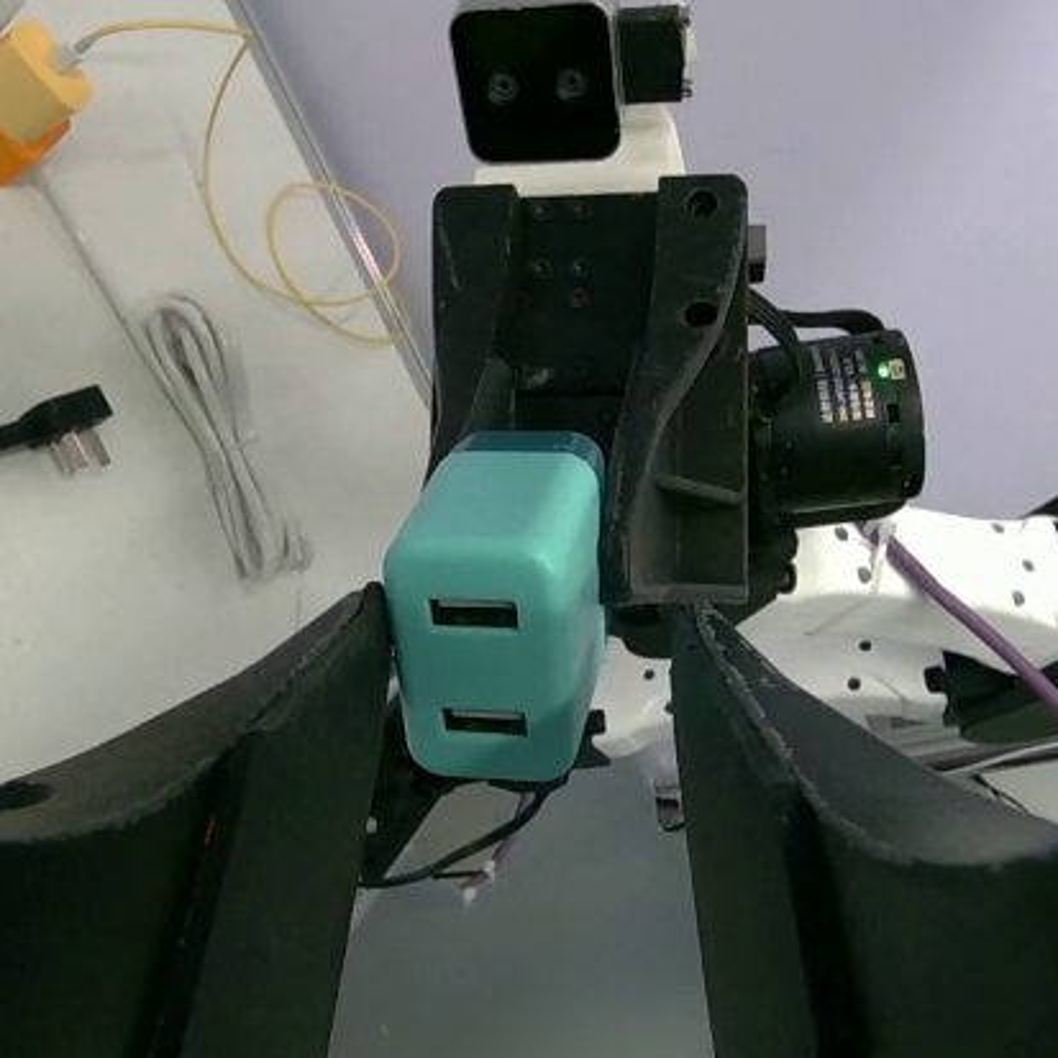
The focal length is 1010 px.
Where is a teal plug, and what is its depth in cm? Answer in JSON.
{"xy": [490, 562], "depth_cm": 13.5}
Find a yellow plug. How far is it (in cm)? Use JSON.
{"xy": [29, 83], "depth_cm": 47.2}
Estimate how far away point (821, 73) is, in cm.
69.5
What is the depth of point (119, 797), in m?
0.07
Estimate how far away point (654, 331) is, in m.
0.21
